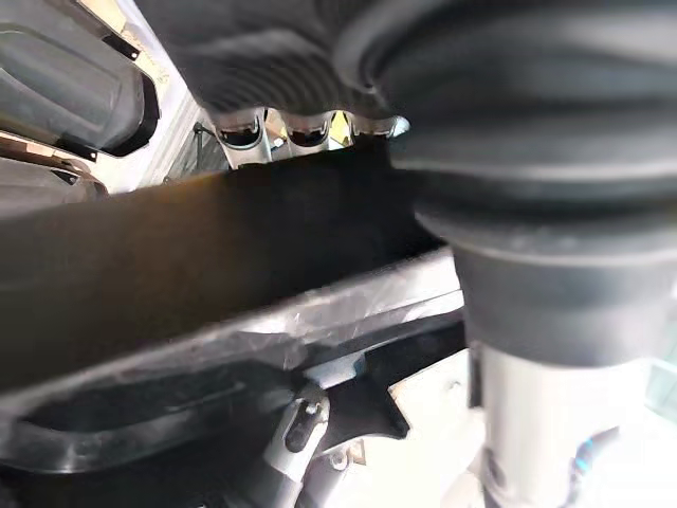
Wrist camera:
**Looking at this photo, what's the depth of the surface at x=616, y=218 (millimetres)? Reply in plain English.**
50 mm from the camera.

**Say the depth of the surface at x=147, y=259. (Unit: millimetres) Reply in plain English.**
Close to 97 mm.

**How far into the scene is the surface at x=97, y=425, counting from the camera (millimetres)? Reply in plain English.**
It's 98 mm away.

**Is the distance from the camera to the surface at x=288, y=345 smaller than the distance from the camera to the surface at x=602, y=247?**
no

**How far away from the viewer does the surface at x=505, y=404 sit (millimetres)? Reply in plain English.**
That's 67 mm.

